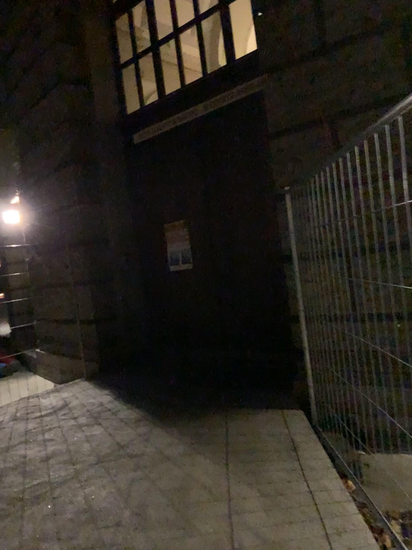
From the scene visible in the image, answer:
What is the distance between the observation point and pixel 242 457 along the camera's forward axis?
288cm

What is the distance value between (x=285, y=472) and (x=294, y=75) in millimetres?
2876

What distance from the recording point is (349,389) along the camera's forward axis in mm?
2500

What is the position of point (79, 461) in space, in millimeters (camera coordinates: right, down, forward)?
(-860, 1320, 3135)

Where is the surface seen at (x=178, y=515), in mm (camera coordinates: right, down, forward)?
(-140, 1279, 2377)

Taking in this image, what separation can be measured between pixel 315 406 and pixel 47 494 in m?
1.85

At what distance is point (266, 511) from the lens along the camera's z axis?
91.3 inches

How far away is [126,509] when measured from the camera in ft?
8.20

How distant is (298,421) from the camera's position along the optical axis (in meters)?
3.31

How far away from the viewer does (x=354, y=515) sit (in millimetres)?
2195

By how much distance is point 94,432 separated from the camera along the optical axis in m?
3.63

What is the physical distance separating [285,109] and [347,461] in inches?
103

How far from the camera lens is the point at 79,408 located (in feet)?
13.9

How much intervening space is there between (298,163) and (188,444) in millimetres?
2276

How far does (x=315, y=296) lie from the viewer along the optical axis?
303 cm

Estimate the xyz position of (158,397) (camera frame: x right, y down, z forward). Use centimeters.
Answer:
(-43, 120, 427)
